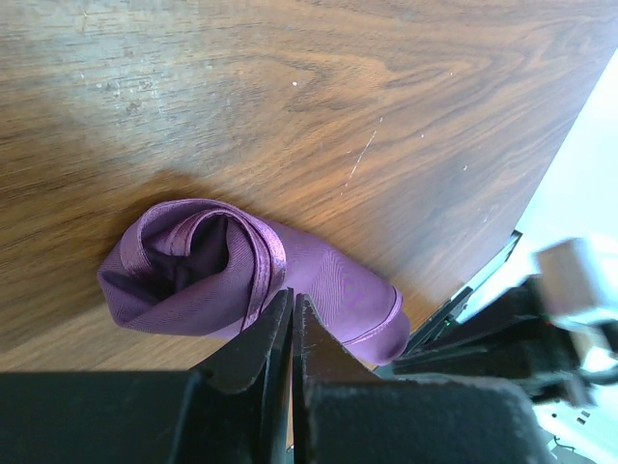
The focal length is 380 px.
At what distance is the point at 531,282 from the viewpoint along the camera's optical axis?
0.755 ft

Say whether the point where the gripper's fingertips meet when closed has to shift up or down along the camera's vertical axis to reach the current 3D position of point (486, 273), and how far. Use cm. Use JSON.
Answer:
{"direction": "down", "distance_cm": 4.6}

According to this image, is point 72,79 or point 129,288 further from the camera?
point 129,288

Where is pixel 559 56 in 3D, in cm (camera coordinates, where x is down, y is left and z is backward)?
(-16.3, -22.3, -33.9)

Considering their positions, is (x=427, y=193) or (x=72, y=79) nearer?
(x=72, y=79)

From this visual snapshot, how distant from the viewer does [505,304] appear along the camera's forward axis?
237 mm

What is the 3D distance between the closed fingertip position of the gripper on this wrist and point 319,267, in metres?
0.04

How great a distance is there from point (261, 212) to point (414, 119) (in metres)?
0.11

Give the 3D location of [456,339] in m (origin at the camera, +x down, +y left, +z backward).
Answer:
(0.075, -0.101, -0.268)

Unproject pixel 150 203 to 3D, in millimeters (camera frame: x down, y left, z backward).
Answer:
(-10, 54, -123)

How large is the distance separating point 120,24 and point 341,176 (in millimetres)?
121

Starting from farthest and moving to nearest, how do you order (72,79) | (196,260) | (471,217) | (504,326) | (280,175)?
(471,217) → (504,326) → (280,175) → (196,260) → (72,79)

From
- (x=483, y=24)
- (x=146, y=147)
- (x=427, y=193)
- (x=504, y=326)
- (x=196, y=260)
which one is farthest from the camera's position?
(x=427, y=193)

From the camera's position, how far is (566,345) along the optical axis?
0.22m

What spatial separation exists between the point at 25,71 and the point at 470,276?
639 millimetres

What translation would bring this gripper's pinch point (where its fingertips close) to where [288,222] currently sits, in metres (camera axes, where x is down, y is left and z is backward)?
(-0.030, 0.005, -0.034)

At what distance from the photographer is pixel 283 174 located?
0.16m

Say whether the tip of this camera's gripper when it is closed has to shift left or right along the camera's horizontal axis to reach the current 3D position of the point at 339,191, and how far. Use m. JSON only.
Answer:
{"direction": "right", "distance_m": 0.021}

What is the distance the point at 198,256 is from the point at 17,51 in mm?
74

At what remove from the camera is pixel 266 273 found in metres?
0.14

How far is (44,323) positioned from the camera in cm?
11.9

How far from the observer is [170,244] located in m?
0.13

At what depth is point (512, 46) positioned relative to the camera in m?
0.26

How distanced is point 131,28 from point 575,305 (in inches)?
8.20

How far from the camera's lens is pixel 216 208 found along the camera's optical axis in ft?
0.43

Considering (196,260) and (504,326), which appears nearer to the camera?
(196,260)

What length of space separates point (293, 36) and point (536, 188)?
2.073ft
